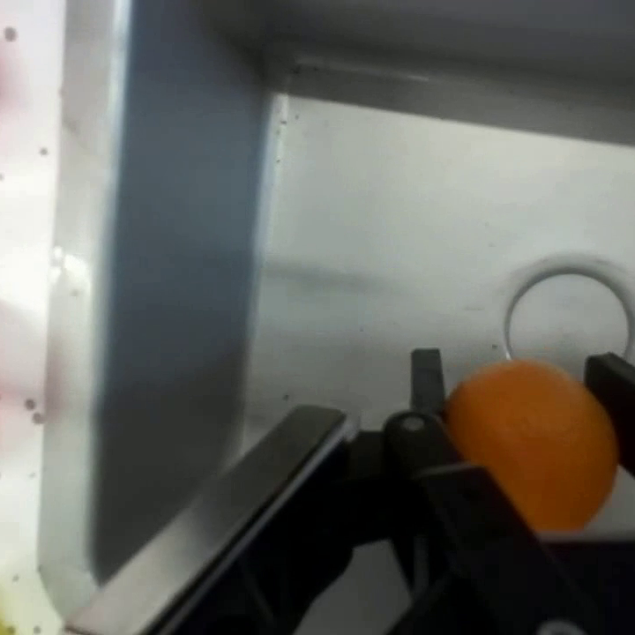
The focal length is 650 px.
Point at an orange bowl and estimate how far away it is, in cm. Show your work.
Pixel: (533, 451)
Endpoints: (477, 372), (603, 504)
Apparent size = √((603 − 477)² + (504 − 372)²) = 182 px
Physical size ≈ 3.8 cm
Distance from the camera = focal length × physical size / apparent size = 650 × 3.8 / 182 = 13.6 cm
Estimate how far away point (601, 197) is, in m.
0.196
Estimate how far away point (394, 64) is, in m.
0.197
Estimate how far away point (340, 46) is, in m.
0.195
